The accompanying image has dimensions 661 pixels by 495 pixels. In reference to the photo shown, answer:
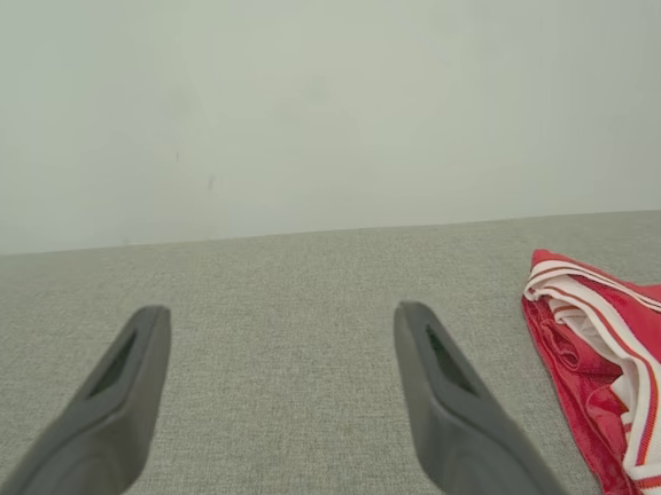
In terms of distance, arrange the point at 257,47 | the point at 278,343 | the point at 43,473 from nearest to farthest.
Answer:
the point at 43,473 → the point at 278,343 → the point at 257,47

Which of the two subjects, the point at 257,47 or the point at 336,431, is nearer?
the point at 336,431

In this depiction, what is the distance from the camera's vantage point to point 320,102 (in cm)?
62.1

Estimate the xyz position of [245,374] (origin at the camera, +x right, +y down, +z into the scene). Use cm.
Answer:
(-4.7, 6.8, 29.7)

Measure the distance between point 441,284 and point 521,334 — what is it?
0.229 ft

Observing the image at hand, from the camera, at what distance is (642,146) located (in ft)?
2.094

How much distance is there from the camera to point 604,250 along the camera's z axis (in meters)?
0.419

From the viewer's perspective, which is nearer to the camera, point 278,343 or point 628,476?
point 628,476

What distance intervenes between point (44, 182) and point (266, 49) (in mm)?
307

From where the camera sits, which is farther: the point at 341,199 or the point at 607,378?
the point at 341,199

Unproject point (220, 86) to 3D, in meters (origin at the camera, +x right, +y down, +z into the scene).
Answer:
(-0.119, -0.173, 0.614)

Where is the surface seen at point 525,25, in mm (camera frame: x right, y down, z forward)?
(193, -221, 592)

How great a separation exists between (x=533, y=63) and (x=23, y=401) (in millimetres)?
561

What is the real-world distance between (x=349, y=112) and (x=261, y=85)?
0.099m

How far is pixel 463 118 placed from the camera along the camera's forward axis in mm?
628

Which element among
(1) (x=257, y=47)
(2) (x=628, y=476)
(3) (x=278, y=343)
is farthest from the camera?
(1) (x=257, y=47)

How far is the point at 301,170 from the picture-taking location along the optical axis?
0.649 meters

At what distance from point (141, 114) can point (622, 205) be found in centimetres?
55.4

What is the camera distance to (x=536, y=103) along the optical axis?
621 millimetres

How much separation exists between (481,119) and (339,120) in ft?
0.502

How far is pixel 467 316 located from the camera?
1.100ft

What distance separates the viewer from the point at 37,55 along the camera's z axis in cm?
60.1

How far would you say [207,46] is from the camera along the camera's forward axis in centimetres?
59.8
